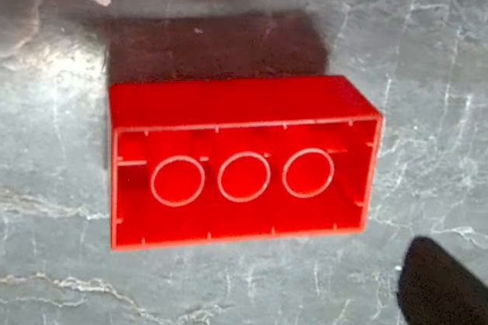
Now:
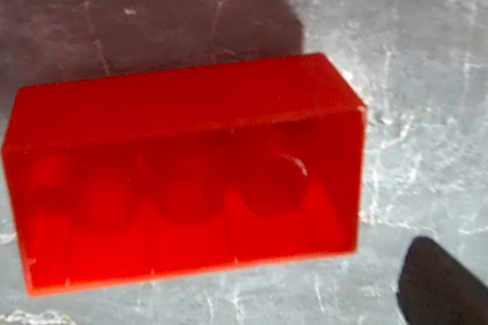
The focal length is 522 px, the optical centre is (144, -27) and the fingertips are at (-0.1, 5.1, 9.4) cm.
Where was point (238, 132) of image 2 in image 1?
[288, 129]
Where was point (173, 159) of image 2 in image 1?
[233, 148]
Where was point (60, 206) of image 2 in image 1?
[143, 178]
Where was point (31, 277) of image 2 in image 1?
[116, 235]
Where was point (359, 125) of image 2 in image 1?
[375, 132]
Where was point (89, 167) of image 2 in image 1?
[168, 149]
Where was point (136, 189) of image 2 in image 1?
[202, 169]
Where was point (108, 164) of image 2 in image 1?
[183, 147]
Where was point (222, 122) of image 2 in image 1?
[278, 120]
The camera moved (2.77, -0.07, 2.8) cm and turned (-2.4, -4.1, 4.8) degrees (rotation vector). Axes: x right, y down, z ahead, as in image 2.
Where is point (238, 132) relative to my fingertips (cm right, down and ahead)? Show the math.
Match in image 1: (288, 129)
Lens distortion: small
With the camera's turn undone = (288, 129) rotated by (2.4, 4.1, -4.8) degrees = (339, 95)
Shift in x = 339 − 238 = 101 px
Pixels from centre = 339 − 144 = 195 px
Depth = (focal length × move right − pixels from centre × move ahead) / shift = (522 × 2.77 − 195 × 2.8) / 101 = (1445.94 − 546) / 101 = 899.94 / 101 = 8.9 cm
Right of the camera ≈ 1.6 cm
Down from the camera ≈ 2.5 cm
Offset = (right, down, depth) − fingertips = (1.6, 2.5, 8.9) − (-0.1, 5.1, 9.4) = (1.7, -2.6, -0.5) cm
Between the fingers? no
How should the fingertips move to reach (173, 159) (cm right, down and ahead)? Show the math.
Match in image 1: (233, 148)
Lens distortion: small
With the camera's turn undone = (233, 148) rotated by (2.4, 4.1, -4.8) degrees = (284, 117)
Shift in x = 284 − 173 = 111 px
Pixels from centre = 284 − 144 = 140 px
Depth = (focal length × move right − pixels from centre × move ahead) / shift = (522 × 2.77 − 140 × 2.8) / 111 = (1445.94 − 392) / 111 = 1053.94 / 111 = 9.5 cm
Right of the camera ≈ 0.5 cm
Down from the camera ≈ 3.2 cm
Offset = (right, down, depth) − fingertips = (0.5, 3.2, 9.5) − (-0.1, 5.1, 9.4) = (0.6, -1.9, 0.1) cm
Between the fingers? maybe
